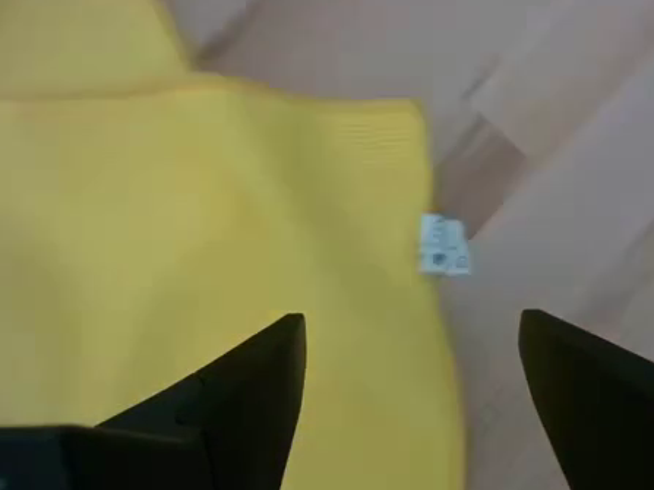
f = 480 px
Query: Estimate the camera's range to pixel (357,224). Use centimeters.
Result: Around 16.8cm.
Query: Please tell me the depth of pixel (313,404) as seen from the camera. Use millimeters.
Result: Around 164mm.
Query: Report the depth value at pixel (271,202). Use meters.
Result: Around 0.173m.
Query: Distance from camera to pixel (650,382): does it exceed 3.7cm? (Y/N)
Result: Y.
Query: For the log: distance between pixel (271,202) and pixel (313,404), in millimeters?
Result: Around 73mm.
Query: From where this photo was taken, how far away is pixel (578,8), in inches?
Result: Around 6.8in.
